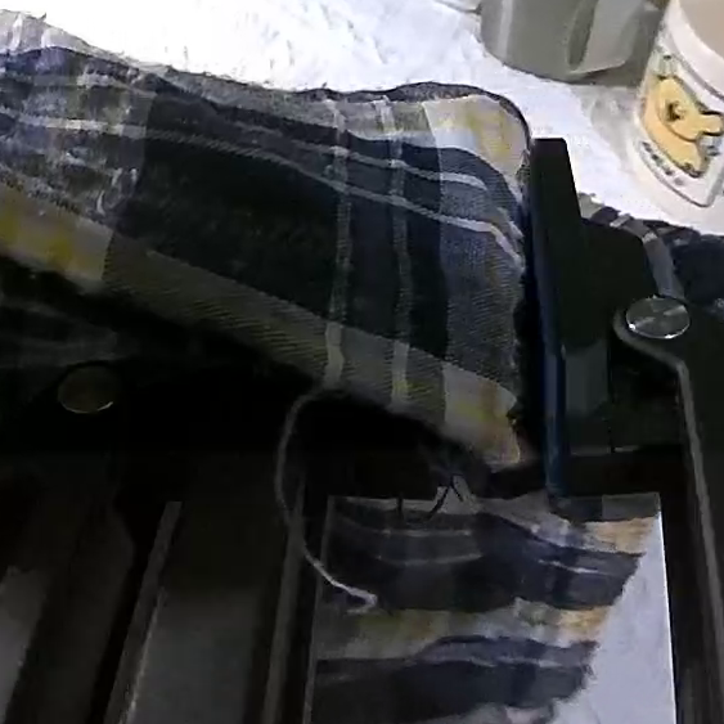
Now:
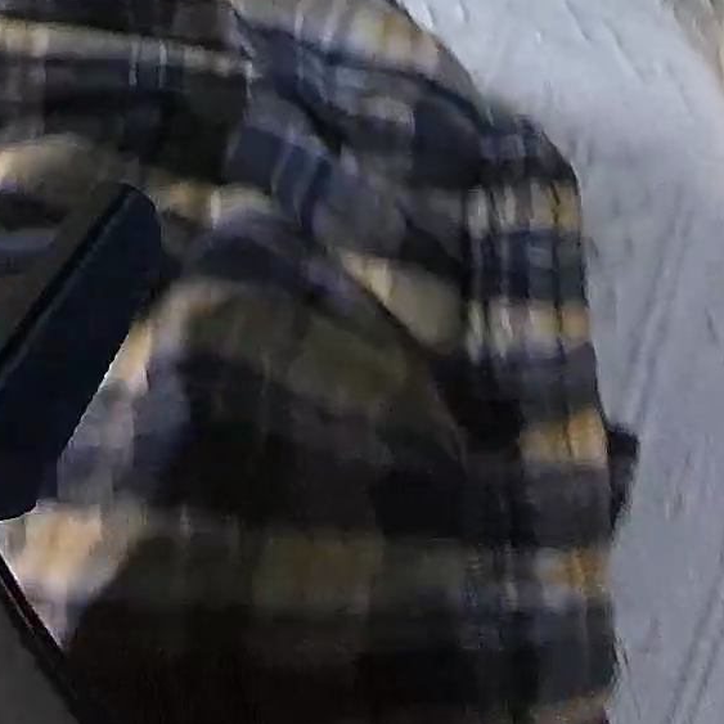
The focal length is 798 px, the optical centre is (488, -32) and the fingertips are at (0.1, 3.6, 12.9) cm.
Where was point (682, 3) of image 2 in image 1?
[597, 110]
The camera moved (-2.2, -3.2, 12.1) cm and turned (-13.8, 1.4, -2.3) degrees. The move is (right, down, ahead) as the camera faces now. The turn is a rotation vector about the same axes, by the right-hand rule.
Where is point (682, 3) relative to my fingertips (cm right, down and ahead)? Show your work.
In image 1: (597, 110)
Lens distortion: small
Without the rotation = (597, 110) rotated by (13.8, -1.4, 2.3) degrees = (574, -80)
Disparity in x = 574 - 682 = -108 px
Pixels from centre = 574 - 488 = 86 px
Depth = (focal length × move right - pixels from centre × move ahead) / disparity = (798 × (-2.2) - 86 × 12.1) / (-108) = (-1755.6 - 1040.6) / (-108) = -2796.2 / (-108) = 25.9 cm
Right of the camera = (x - centre x) × depth / focal length = (682 - 488) × 25.9 / 798 = 6.3 cm
Down from the camera = (y - centre y) × depth / focal length = (3 - (-32)) × 25.9 / 798 = 1.1 cm
From the fingertips = (right, down, depth) - fingertips = (6.3, 1.1, 25.9) - (0.1, 3.6, 12.9) = (6.2, -2.5, 13.0) cm
Between the fingers? no
